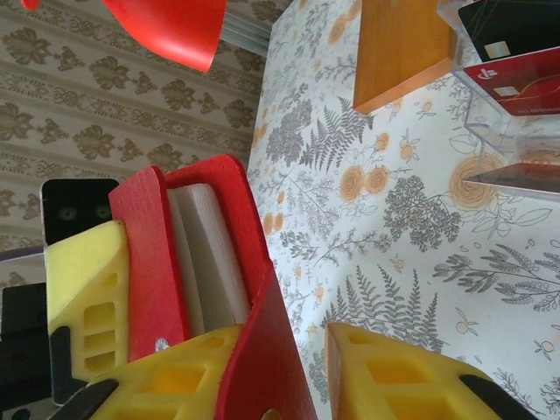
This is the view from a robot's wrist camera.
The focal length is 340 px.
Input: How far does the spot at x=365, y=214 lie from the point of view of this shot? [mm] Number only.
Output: 351
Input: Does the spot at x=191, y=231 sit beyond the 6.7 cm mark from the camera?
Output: yes
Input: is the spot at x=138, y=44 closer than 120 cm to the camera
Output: yes
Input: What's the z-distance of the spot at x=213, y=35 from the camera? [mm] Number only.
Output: 336
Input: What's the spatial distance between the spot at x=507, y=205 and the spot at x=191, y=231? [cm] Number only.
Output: 21.6
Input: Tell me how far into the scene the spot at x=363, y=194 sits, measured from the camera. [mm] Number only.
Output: 358
